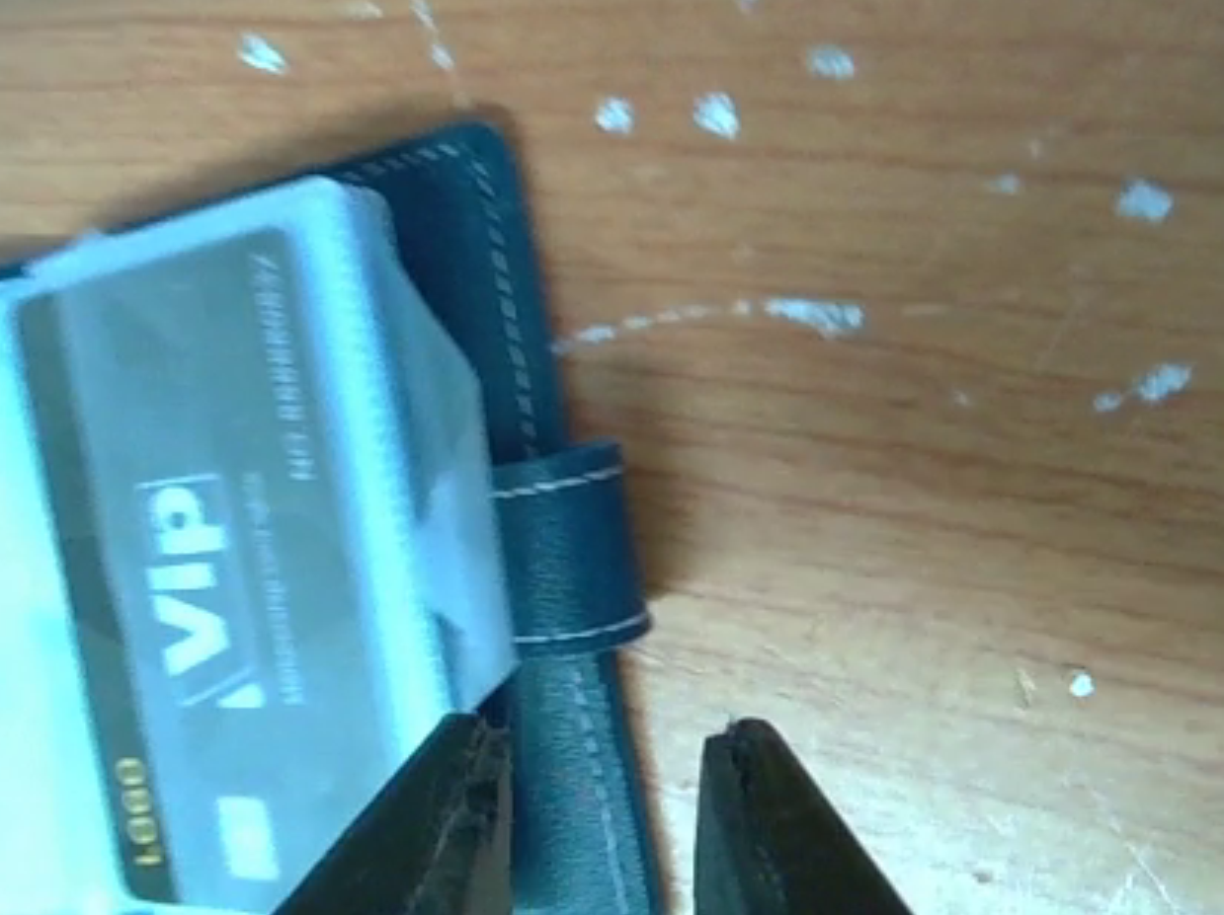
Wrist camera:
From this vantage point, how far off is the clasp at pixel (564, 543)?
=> Roughly 12.6 centimeters.
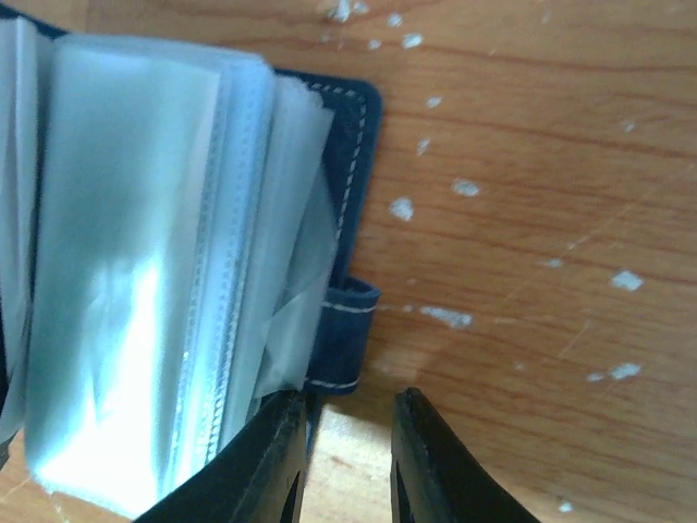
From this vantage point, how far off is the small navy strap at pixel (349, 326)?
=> Roughly 9.3 centimeters.
